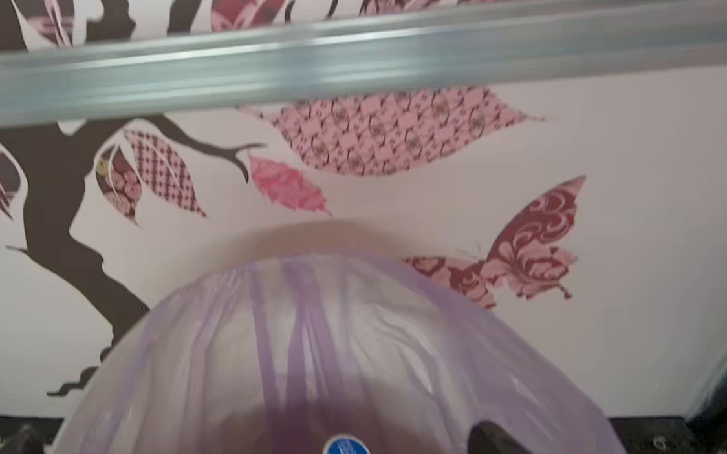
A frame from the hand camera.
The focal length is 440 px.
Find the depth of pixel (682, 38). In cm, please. approximately 23.6 centimeters
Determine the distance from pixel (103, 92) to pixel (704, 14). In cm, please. approximately 28.5 centimeters
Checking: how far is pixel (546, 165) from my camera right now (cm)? approximately 34.5 centimeters
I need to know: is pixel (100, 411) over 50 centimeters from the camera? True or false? false
